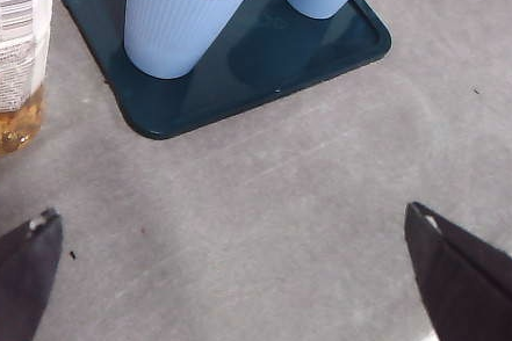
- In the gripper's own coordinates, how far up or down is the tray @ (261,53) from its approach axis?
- Down 4.9 cm.
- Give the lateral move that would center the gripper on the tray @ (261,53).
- Right 2.1 cm.
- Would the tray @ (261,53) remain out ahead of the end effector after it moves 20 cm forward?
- Yes.
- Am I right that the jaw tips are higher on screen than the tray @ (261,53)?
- No.
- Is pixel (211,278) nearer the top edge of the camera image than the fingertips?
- No.
